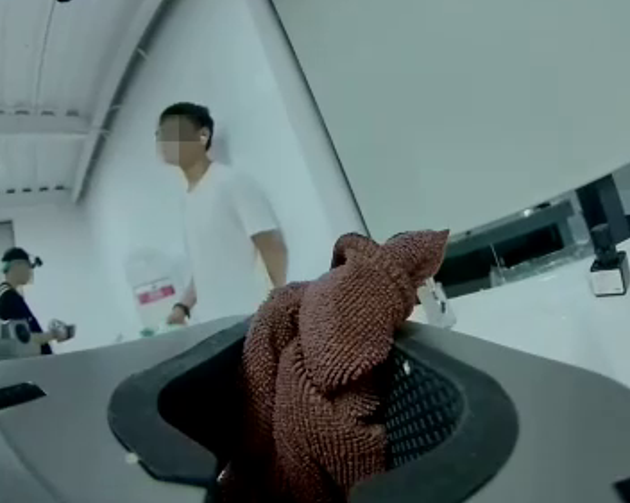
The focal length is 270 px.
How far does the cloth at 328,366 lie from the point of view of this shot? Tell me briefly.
The scene depth at the cloth at 328,366 is 3.2 inches.

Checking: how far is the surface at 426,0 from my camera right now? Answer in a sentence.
The surface at 426,0 has a depth from the camera of 23.4 inches.

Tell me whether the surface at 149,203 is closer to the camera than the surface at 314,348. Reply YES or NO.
NO

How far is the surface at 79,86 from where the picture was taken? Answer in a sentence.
The surface at 79,86 has a depth from the camera of 57.0 inches.

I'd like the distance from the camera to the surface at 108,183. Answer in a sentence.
From the viewpoint of this photo, the surface at 108,183 is 82.5 inches away.

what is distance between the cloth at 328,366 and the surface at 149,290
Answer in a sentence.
Measured in 3D, the distance from the cloth at 328,366 to the surface at 149,290 is 56.3 inches.

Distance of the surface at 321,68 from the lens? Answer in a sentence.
Relative to the camera, the surface at 321,68 sits at a depth of 34.7 inches.

